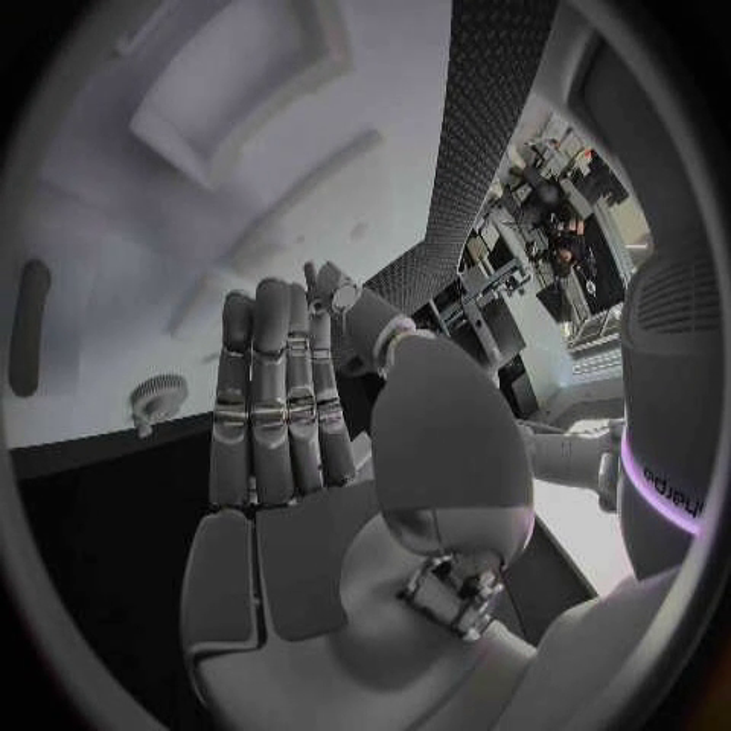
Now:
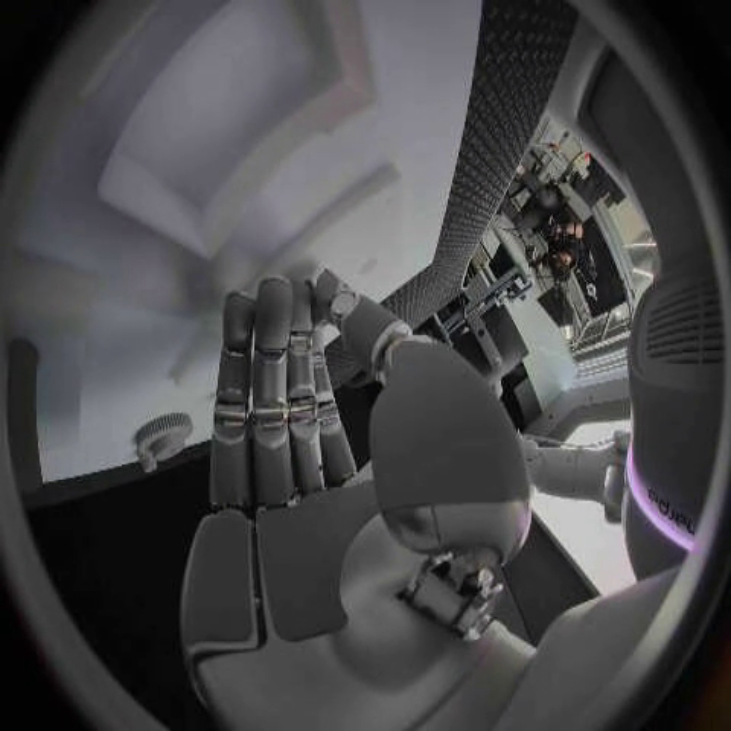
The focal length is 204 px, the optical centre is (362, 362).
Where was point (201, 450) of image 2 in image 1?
[199, 423]
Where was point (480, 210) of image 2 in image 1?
[471, 189]
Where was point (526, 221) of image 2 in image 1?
[526, 217]
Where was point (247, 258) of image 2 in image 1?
[243, 210]
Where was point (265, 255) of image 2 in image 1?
[260, 208]
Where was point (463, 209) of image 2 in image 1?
[452, 185]
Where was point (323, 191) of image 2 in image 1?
[312, 151]
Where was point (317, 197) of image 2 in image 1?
[307, 156]
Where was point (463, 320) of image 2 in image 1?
[461, 311]
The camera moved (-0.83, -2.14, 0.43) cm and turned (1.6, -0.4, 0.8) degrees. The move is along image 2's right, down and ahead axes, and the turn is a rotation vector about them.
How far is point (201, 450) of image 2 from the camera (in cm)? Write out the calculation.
In image 1: (199, 423)
Lens distortion: too large to triangulate
Depth by eye ≈ 29.0 cm
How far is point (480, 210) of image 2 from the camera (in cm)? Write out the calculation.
In image 1: (471, 189)
Lens distortion: too large to triangulate
Depth by eye ≈ 19.3 cm
